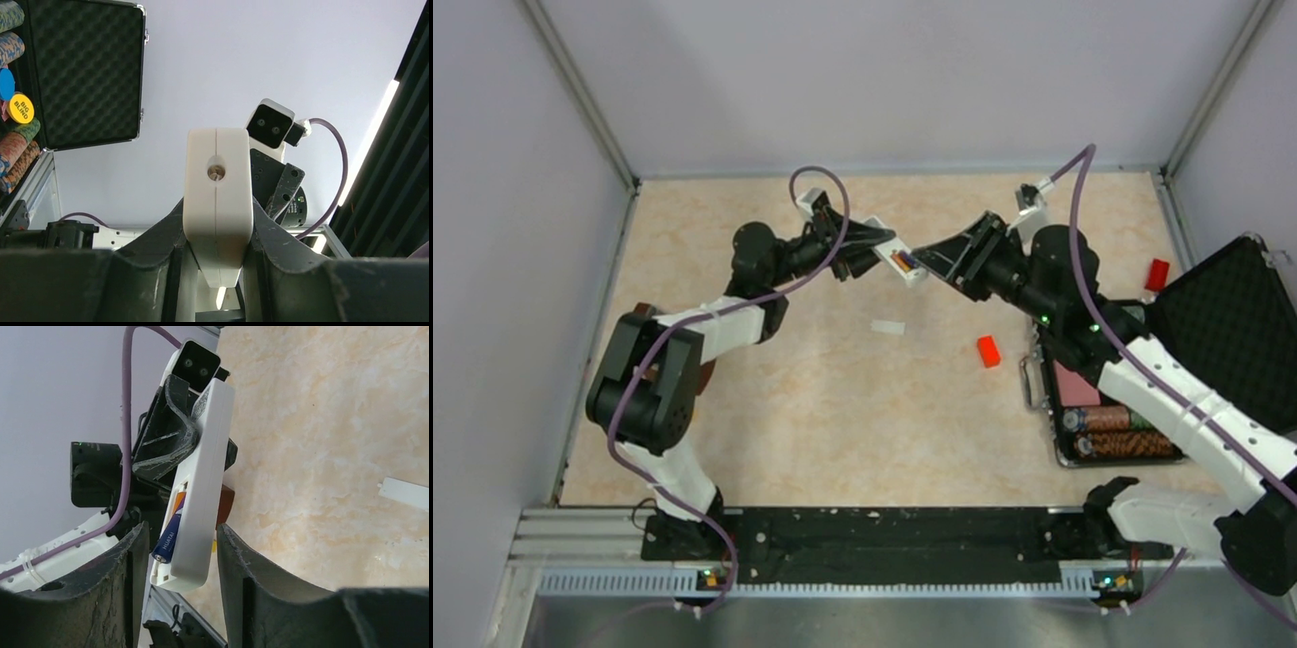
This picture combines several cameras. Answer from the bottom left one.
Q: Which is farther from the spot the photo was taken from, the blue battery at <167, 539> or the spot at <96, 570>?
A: the blue battery at <167, 539>
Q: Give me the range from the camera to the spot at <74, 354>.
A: 65.2 cm
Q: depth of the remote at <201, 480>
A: 16.5 cm
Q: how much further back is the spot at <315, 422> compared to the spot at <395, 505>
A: 11.8 cm
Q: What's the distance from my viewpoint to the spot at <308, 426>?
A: 49.1 cm
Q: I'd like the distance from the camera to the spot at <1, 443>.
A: 59.8 cm
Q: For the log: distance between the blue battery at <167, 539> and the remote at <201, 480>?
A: 3.9 cm
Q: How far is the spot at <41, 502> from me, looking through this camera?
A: 65.6 cm
